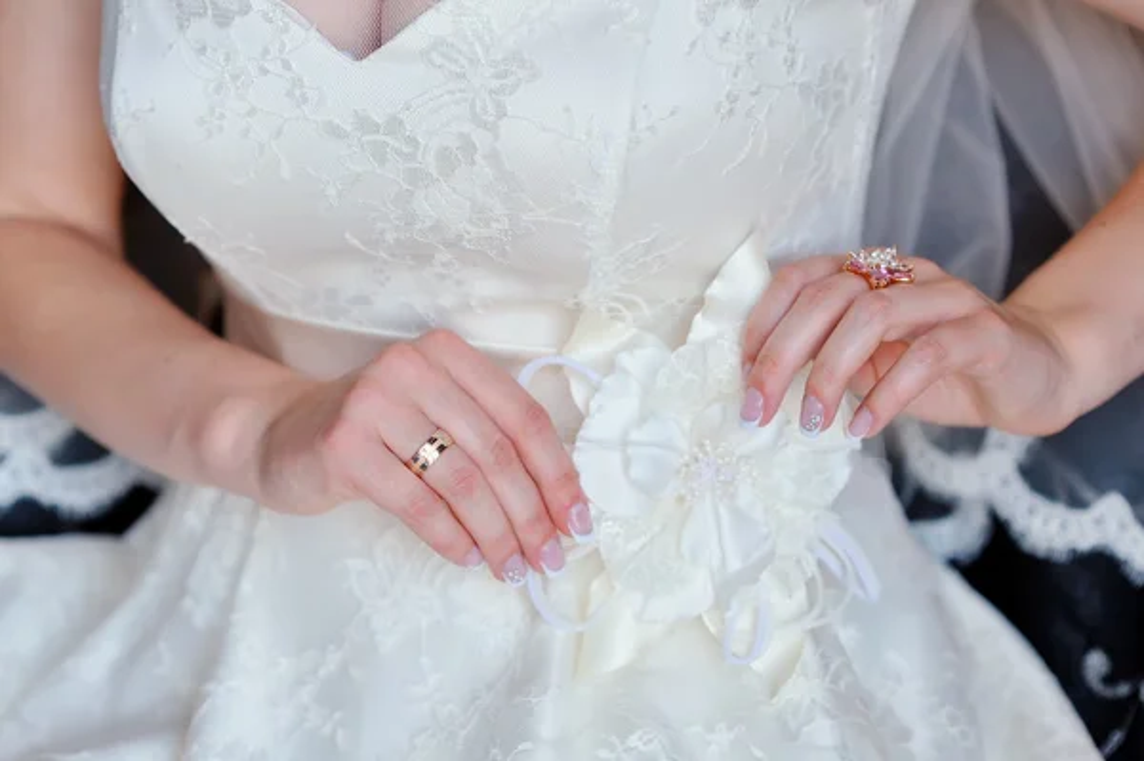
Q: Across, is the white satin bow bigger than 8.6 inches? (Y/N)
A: N
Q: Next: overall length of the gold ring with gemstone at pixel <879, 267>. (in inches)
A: About 1.0 inches
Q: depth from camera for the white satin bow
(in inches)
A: About 28.4 inches
